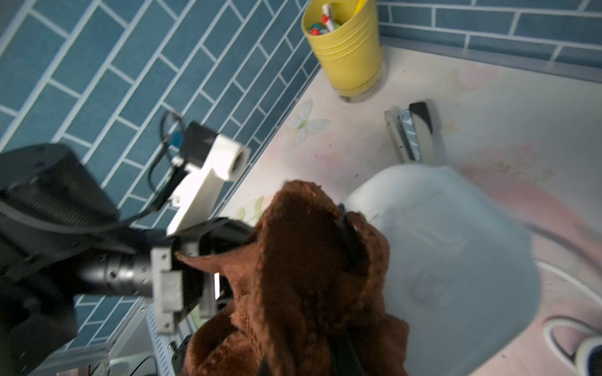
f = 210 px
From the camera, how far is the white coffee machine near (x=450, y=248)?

Around 101 mm.

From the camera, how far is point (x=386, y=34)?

Around 492 mm.

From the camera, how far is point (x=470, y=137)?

Around 329 mm.

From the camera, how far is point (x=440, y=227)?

Around 106 mm.

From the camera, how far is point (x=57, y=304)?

Around 145 mm.

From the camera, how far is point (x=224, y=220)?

Around 182 mm.

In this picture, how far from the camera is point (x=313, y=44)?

About 351 mm from the camera.

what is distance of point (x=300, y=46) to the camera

524 mm.

